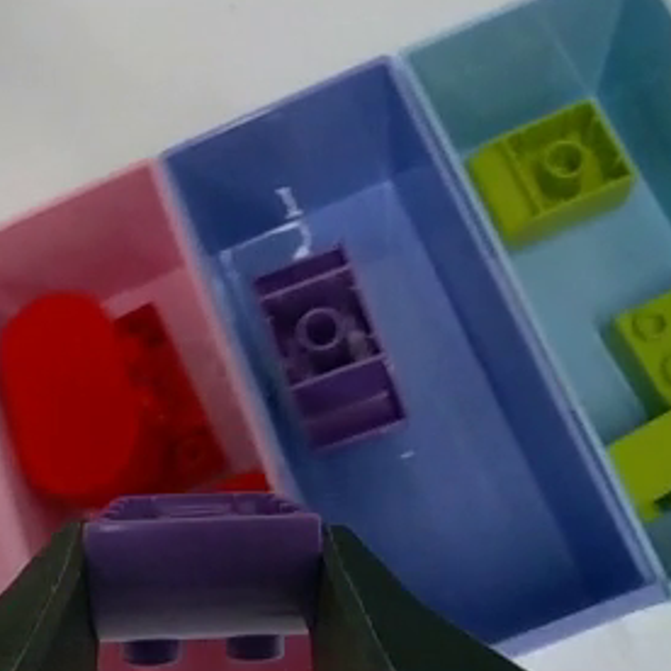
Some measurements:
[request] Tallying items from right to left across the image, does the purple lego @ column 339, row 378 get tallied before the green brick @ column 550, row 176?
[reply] no
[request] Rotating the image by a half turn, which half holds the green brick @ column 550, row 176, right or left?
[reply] left
